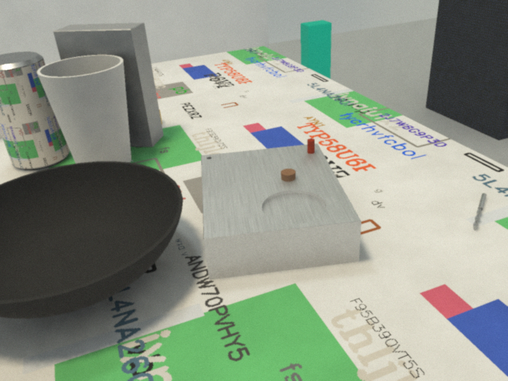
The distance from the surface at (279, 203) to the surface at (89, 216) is 17.7 centimeters.
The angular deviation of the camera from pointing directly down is 60 deg.
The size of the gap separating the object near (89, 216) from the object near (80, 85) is 6.8 centimeters.
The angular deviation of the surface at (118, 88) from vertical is 6 deg.
